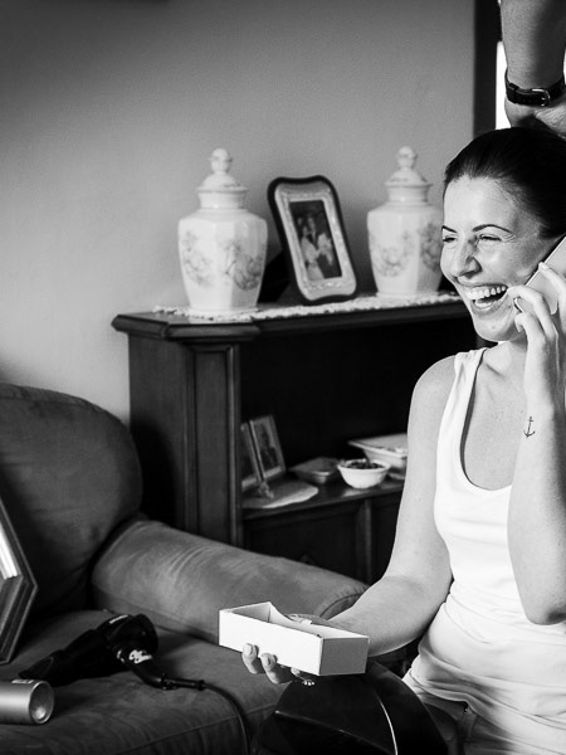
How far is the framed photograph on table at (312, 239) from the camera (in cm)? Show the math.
Endpoints: (304, 177), (321, 303)
Actual size ~ 34.5 cm
Apparent size = sqrt((321 - 304)**2 + (303 - 177)**2) = 127 px
Focal length ~ 1250 px
Depth = focal length * actual size / apparent size = 1250 * 34.5 / 127 = 339.6 cm
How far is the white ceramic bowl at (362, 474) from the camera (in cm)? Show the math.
Endpoints: (337, 470), (389, 470)
Actual size ~ 13.9 cm
Apparent size = 389 - 337 = 52 px
Depth = focal length * actual size / apparent size = 1250 * 13.9 / 52 = 334.1 cm
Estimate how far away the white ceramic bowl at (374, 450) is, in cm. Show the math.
Endpoints: (348, 443), (407, 443)
Actual size ~ 16.7 cm
Apparent size = 407 - 348 = 59 px
Depth = focal length * actual size / apparent size = 1250 * 16.7 / 59 = 353.8 cm
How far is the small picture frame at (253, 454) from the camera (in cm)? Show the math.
Endpoints: (242, 423), (260, 494)
Actual size ~ 19.4 cm
Apparent size = sqrt((260 - 242)**2 + (494 - 423)**2) = 73 px
Depth = focal length * actual size / apparent size = 1250 * 19.4 / 73 = 332.2 cm
